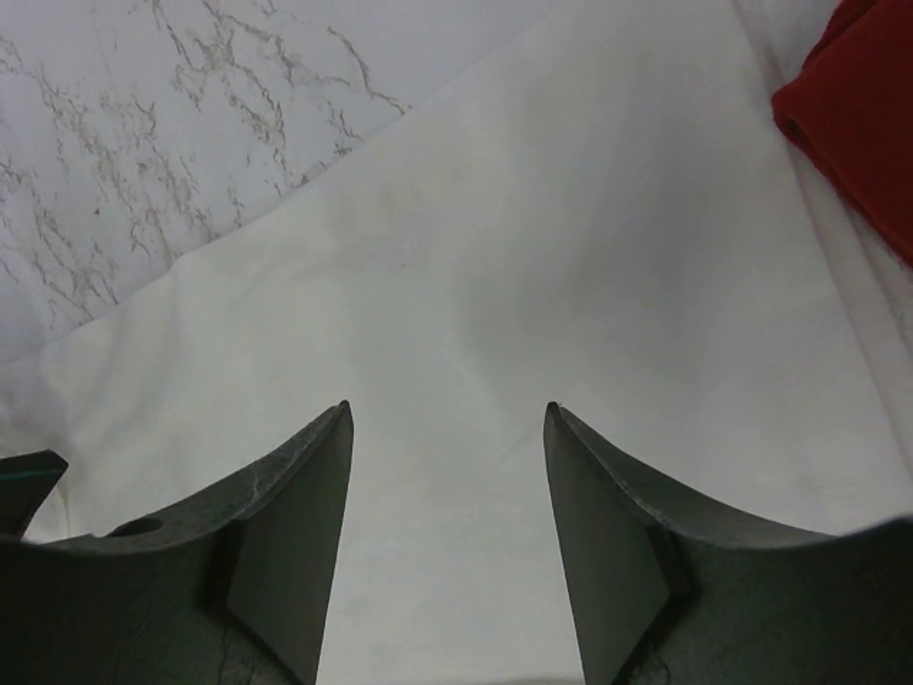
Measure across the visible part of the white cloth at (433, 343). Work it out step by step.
Actual span ≈ 17.5 cm
Edge pixels: (341, 161), (568, 609)
Span in pixels = sqrt((568 - 341)^2 + (609 - 161)^2) = 502 px
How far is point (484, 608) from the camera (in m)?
0.203
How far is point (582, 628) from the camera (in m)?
0.109
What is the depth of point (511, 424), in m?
0.188
